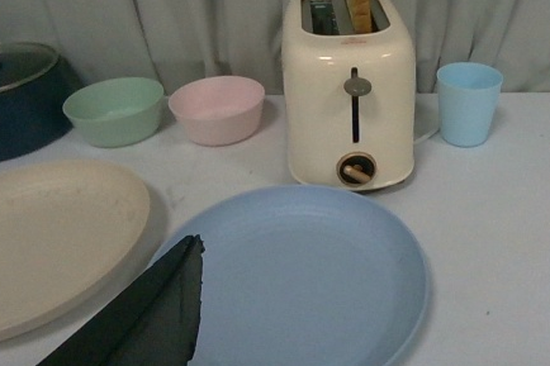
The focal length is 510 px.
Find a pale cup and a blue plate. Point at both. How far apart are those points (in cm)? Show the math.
Pale cup: at (469, 101), depth ≈ 58.1 cm
Blue plate: at (302, 290), depth ≈ 42.0 cm
Difference in the image plane ≈ 24.3 cm
Depth difference = 58.1 - 42.0 = 16.1 cm
Straight-line distance = sqrt(difference in the image plane^2 + depth difference^2) = sqrt(24.3^2 + 16.1^2) = 29.1 cm
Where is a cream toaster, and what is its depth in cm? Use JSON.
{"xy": [349, 107], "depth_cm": 47.3}
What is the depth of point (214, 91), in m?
0.686
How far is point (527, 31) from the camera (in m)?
0.673
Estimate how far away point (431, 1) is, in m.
0.645
